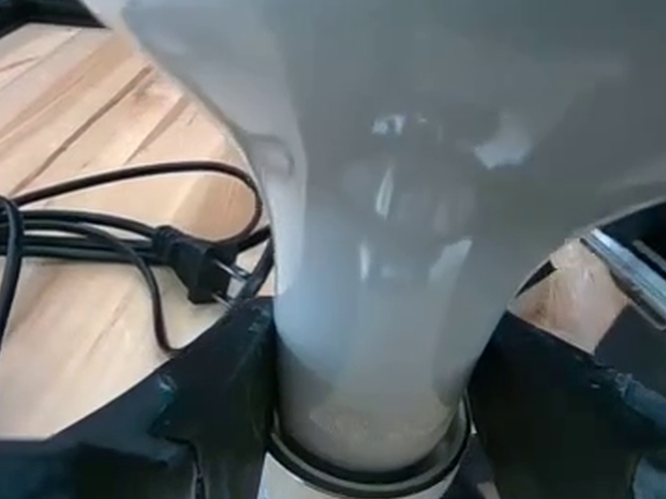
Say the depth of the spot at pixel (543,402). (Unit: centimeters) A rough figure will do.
8 cm
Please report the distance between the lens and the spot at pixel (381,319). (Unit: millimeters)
75 mm
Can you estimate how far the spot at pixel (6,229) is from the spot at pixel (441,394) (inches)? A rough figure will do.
10 in
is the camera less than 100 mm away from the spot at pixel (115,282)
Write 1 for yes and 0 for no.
0
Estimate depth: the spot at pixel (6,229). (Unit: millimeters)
274 mm
